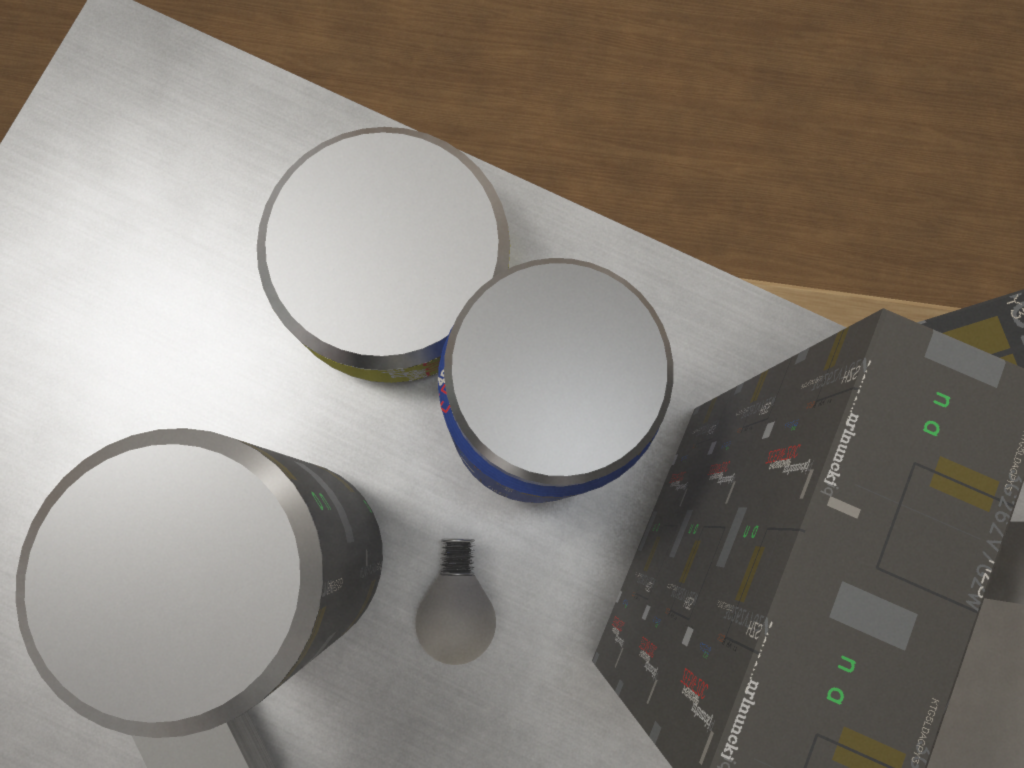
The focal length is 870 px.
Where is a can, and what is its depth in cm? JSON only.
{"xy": [379, 249], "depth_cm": 28.7}
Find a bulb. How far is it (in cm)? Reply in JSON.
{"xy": [456, 610], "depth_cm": 27.9}
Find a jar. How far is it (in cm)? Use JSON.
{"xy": [554, 379], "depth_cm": 20.8}
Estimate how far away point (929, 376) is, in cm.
16.4
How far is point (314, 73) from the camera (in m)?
1.112
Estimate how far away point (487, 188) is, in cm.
29.3
